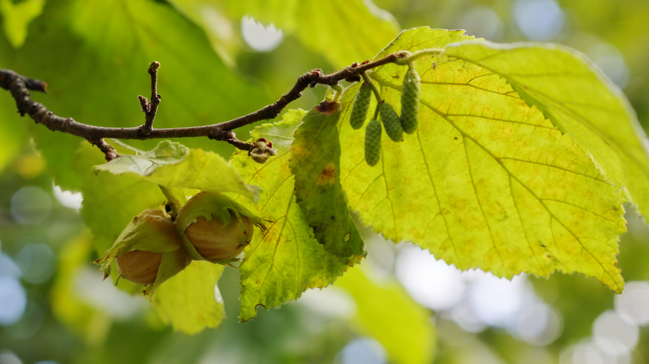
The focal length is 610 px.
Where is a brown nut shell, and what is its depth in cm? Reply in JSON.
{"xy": [220, 237], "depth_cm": 17.1}
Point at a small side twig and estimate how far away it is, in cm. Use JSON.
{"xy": [152, 103], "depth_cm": 17.3}
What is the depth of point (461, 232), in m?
0.198
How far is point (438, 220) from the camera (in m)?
0.198
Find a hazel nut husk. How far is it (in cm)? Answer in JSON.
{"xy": [147, 251], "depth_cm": 17.6}
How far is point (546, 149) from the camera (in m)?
0.185
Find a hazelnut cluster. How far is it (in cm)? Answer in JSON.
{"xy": [180, 239], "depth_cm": 17.8}
